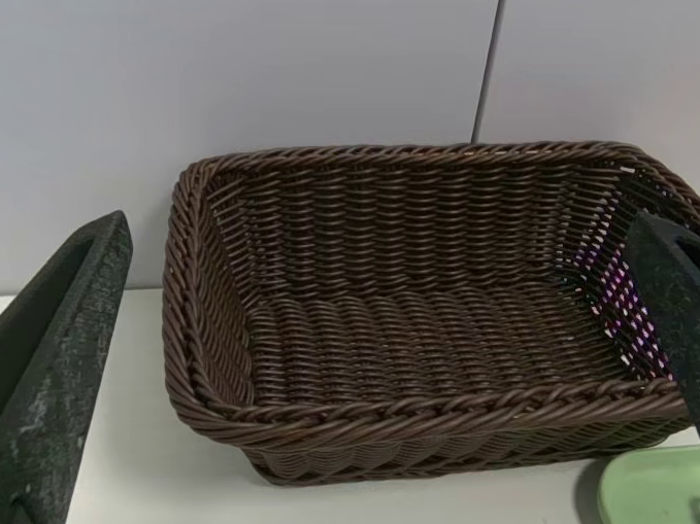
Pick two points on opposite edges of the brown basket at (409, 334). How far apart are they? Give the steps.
True size ≈ 18.7 cm
Opposite edges: (463, 147), (485, 467)
Size in pixels = √((485 - 463)² + (467 - 147)²) = 321 px
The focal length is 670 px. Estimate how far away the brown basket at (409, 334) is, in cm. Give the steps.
Distance from the camera = focal length × true size / size in pixels = 670 × 18.7 / 321 = 39.0 cm
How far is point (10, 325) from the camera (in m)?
0.087
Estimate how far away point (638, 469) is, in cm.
35.6
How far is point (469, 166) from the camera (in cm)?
41.2
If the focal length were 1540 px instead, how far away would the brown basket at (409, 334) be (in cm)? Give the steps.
Distance from the camera = focal length × true size / size in pixels = 1540 × 18.7 / 321 = 89.7 cm
